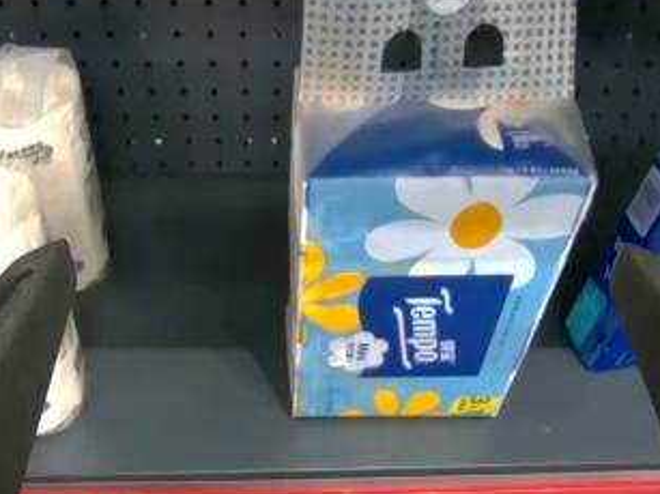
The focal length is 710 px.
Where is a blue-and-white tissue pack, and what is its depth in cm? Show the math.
Position in the image: (443, 162)
Endpoints: (293, 194), (592, 194)
Size in the image = 592 − 293 = 299 px
Physical size ≈ 13.7 cm
Distance from the camera = focal length × physical size ÷ size in the image = 710 × 13.7 ÷ 299 = 32.5 cm
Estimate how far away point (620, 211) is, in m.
0.603
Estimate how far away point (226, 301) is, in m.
0.528
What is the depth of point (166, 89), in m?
0.566
